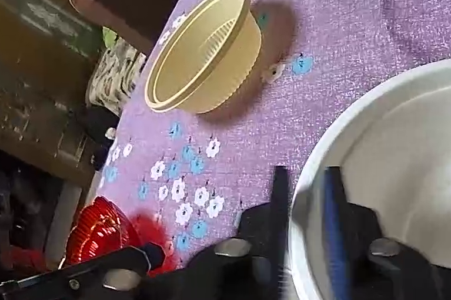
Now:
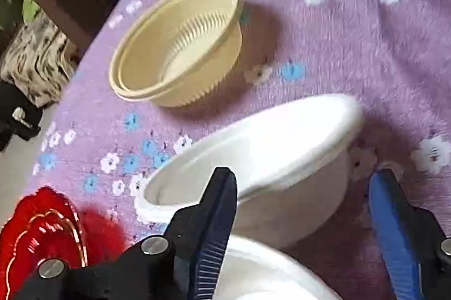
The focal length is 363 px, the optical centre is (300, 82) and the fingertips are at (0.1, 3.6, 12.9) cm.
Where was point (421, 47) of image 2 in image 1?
[422, 20]
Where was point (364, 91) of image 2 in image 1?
[364, 77]
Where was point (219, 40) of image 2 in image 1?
[224, 46]
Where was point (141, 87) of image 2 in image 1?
[166, 98]
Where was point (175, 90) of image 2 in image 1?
[194, 98]
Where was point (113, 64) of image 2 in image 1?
[149, 80]
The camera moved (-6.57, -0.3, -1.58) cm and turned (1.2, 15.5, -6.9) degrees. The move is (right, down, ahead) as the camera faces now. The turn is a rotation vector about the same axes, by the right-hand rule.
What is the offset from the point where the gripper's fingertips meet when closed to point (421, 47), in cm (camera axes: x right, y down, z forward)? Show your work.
Match in image 1: (422, 20)
Lens distortion: small
Corrected for the turn = (422, 20) rotated by (-1.2, -15.5, 6.9) degrees = (325, 39)
Parallax in x = 325 - 421 = -96 px
Pixels from centre = 325 - 300 = 25 px
Depth = (focal length * move right - pixels from centre * move ahead) / parallax = (363 * (-6.57) - 25 * (-1.58)) / (-96) = (-2384.91 - (-39.5)) / (-96) = -2345.41 / (-96) = 24.4 cm
Right of the camera: about 8.5 cm
Down from the camera: about -2.5 cm
From the fingertips = (right, down, depth) - fingertips = (8.5, -2.5, 24.4) - (0.1, 3.6, 12.9) = (8.4, -6.1, 11.5) cm
Between the fingers? no
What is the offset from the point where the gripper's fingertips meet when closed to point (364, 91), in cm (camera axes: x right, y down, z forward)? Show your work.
Match in image 1: (364, 77)
Lens distortion: small
Corrected for the turn = (364, 77) rotated by (-1.2, -15.5, 6.9) degrees = (265, 86)
Parallax in x = 265 - 364 = -99 px
Pixels from centre = 265 - 300 = -35 px
Depth = (focal length * move right - pixels from centre * move ahead) / parallax = (363 * (-6.57) - (-35) * (-1.58)) / (-99) = (-2384.91 - 55.3) / (-99) = -2440.21 / (-99) = 24.6 cm
Right of the camera = (x - centre x) * depth / focal length = (364 - 300) * 24.6 / 363 = 4.3 cm
Down from the camera = (y - centre y) * depth / focal length = (91 - 82) * 24.6 / 363 = 0.6 cm
From the fingertips = (right, down, depth) - fingertips = (4.3, 0.6, 24.6) - (0.1, 3.6, 12.9) = (4.2, -3.0, 11.7) cm
Between the fingers? no
